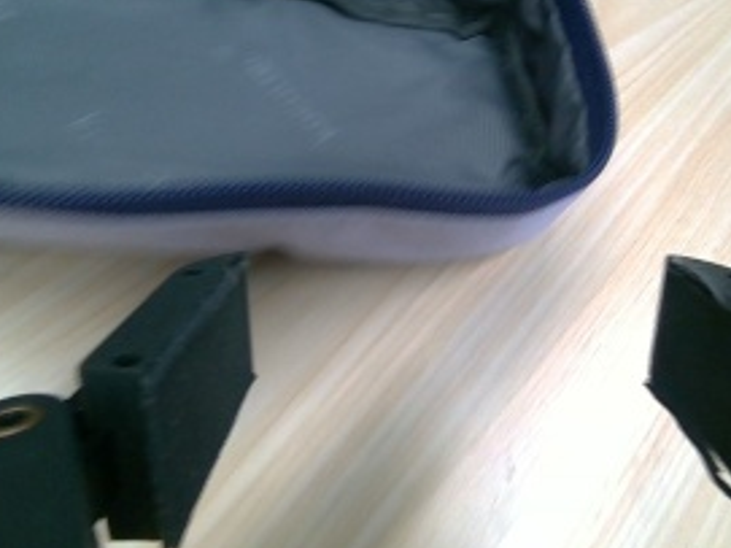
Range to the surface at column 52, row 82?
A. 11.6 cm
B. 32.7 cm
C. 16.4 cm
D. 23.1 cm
C.
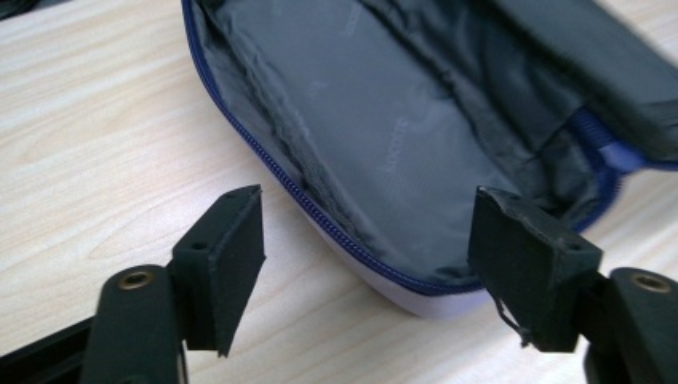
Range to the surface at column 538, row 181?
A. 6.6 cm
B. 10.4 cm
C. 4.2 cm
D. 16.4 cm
D.
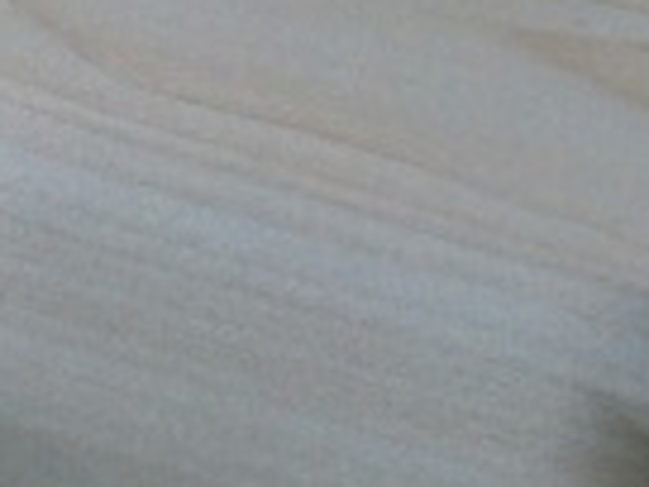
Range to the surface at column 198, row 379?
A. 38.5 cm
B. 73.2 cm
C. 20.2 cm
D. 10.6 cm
D.
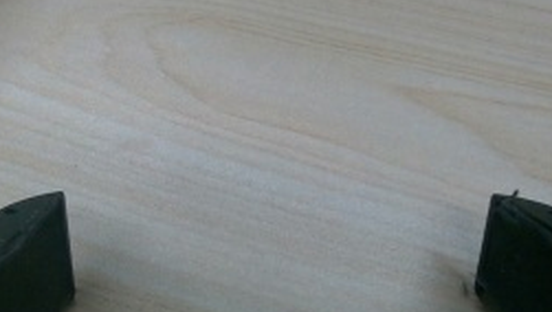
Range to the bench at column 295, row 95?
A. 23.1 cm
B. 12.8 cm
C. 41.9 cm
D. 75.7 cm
B.
